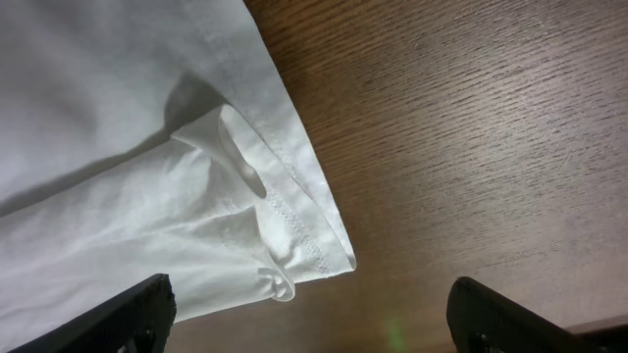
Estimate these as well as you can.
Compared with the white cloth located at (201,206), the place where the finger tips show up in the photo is lower.
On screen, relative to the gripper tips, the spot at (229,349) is lower.
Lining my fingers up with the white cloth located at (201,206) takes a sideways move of 6 centimetres left.
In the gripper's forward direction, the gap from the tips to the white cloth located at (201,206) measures 7 centimetres.
